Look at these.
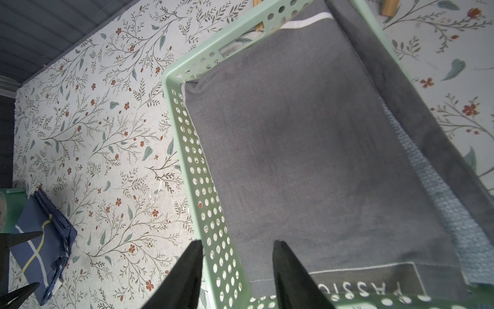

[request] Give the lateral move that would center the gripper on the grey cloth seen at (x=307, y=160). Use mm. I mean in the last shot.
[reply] right: 71
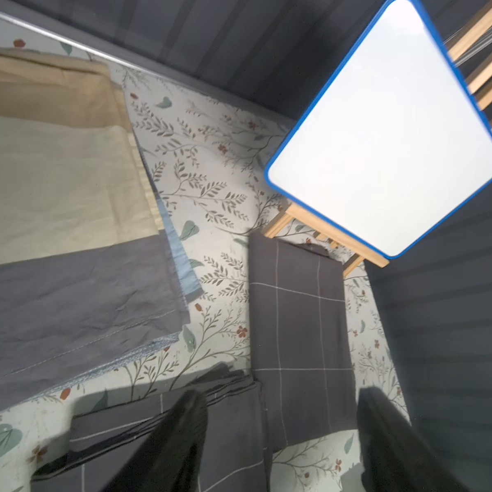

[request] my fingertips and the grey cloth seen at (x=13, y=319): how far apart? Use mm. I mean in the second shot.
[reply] 217
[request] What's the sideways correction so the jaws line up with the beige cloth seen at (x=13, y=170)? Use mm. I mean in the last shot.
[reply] left: 213
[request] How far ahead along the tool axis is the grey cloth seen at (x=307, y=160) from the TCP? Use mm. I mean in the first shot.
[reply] 101
